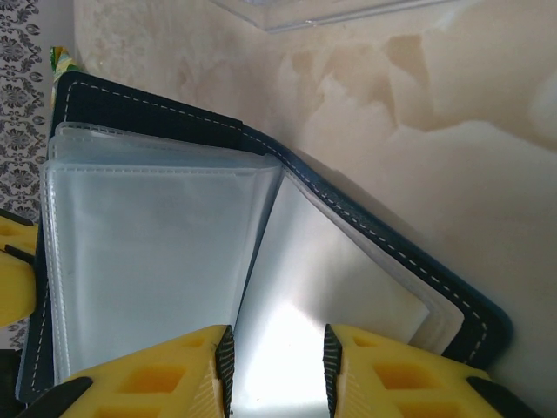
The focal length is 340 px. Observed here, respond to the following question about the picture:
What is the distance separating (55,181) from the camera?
0.258 feet

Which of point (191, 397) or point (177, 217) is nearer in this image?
point (191, 397)

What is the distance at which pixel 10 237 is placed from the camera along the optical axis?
0.115 m

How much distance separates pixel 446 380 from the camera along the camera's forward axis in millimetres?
62

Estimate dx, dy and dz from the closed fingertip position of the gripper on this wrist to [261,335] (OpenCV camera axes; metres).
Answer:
(-0.008, 0.014, 0.044)

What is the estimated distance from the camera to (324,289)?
4.20 inches

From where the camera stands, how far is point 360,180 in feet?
0.303

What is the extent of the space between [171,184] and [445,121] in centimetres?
6.9

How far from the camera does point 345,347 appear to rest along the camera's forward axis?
0.076 meters

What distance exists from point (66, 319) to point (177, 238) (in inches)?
1.50

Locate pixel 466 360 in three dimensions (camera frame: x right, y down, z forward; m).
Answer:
(0.040, 0.032, 0.073)

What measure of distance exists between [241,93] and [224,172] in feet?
0.167

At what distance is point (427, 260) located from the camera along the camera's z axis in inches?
3.10

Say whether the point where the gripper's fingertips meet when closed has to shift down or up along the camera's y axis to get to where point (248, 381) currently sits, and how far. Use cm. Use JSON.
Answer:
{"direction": "down", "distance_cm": 3.9}

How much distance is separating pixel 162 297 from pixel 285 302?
4.2cm

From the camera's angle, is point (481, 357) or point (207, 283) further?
point (207, 283)

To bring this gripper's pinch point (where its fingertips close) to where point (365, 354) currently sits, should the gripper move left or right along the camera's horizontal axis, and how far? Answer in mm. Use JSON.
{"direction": "right", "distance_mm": 18}

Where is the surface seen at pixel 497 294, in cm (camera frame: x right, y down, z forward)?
(4.4, 1.6, 6.8)

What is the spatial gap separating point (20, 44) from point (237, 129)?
0.507 metres

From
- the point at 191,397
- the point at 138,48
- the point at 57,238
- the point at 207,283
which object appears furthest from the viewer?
the point at 138,48

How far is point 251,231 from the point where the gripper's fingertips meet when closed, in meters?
0.039

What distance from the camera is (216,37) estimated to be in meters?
0.148

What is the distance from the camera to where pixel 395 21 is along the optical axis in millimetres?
80

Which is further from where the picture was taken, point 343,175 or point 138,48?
point 138,48

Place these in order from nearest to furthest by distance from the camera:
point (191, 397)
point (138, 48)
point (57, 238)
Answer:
point (191, 397) < point (57, 238) < point (138, 48)

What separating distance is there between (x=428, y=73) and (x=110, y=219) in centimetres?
8.5

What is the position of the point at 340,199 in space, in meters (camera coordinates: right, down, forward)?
(0.017, -0.004, 0.097)
